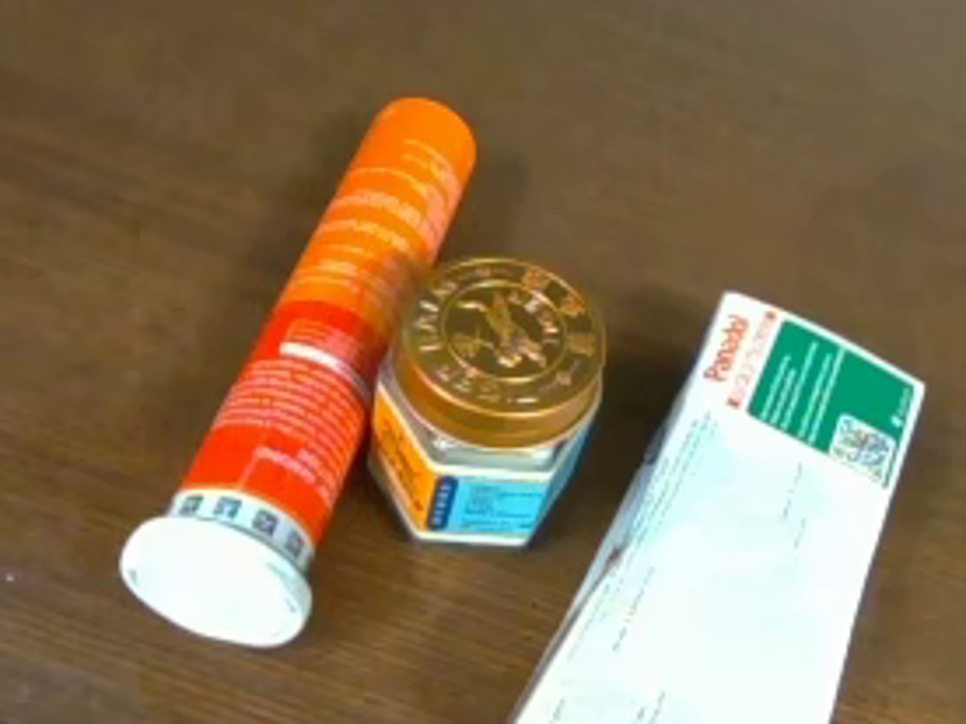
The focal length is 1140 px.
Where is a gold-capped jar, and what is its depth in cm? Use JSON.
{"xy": [491, 379], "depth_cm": 20.4}
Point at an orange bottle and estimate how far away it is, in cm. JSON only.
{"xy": [218, 554], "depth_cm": 19.7}
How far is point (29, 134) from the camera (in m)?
0.285
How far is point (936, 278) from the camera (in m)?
0.327
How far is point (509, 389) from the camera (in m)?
0.204
